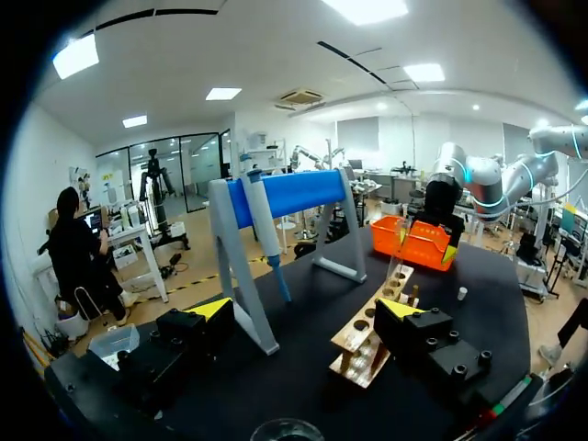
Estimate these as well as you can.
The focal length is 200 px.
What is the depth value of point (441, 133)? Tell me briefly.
3.50 metres.
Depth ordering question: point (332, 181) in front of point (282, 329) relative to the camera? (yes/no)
no
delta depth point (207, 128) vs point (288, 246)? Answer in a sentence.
That's about 2.15 metres.
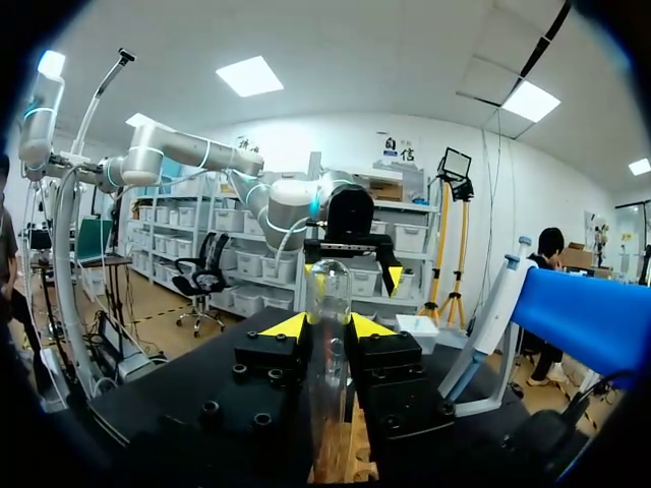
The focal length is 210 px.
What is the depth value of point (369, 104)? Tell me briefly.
2.18 metres.
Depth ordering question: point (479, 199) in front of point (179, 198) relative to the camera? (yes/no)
yes
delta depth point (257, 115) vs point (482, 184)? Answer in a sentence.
That's about 0.57 metres.
